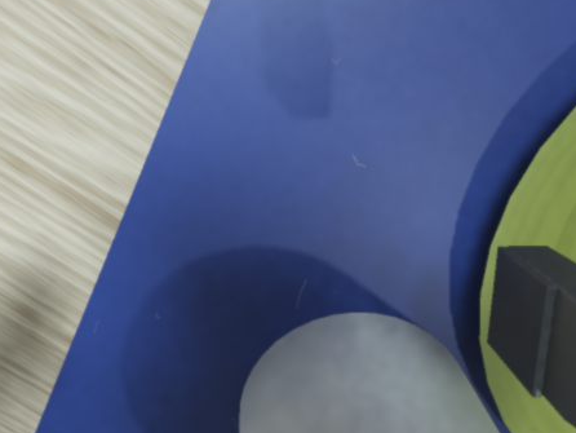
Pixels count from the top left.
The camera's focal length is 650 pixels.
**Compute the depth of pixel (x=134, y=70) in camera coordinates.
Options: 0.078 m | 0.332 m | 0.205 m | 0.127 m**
0.205 m

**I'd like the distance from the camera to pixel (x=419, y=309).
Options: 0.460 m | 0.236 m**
0.236 m

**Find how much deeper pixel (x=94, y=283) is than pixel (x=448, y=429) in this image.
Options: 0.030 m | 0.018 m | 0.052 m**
0.052 m

